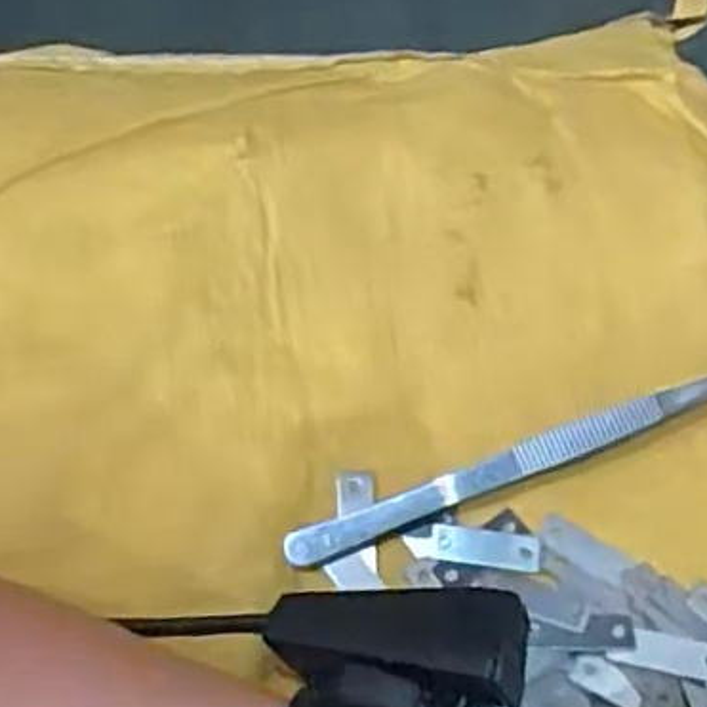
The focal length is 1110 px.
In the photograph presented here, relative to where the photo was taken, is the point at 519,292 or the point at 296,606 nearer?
the point at 296,606

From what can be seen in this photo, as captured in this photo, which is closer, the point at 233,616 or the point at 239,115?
the point at 233,616

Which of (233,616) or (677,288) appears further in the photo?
(677,288)

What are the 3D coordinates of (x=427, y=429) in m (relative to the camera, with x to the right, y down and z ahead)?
(0.025, 0.026, 0.374)

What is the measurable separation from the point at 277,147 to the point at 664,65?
0.154 m

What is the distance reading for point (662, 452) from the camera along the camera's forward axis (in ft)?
1.223

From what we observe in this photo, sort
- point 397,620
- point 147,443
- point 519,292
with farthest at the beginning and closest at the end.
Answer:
1. point 519,292
2. point 147,443
3. point 397,620

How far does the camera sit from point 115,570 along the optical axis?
34.3 cm

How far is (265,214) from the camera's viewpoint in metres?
0.396

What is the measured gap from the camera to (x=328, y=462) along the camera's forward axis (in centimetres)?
36.5

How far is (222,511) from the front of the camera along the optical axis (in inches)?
13.75

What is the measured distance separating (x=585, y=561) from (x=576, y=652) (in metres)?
0.030

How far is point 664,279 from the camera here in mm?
391

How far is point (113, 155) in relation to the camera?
0.416m

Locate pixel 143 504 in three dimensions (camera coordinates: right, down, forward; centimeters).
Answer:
(-6.6, 4.8, 35.1)

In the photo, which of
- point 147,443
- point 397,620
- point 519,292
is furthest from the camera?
point 519,292

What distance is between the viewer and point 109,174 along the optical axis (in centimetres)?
41.1

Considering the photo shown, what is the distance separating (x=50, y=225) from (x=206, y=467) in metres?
0.114

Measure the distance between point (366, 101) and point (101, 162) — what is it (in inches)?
4.06

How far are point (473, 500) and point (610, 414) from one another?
0.053 metres

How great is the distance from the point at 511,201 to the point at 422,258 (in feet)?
0.127

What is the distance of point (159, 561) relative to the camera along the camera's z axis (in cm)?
34.2

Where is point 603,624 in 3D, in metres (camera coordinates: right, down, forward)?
(0.078, 0.084, 0.342)
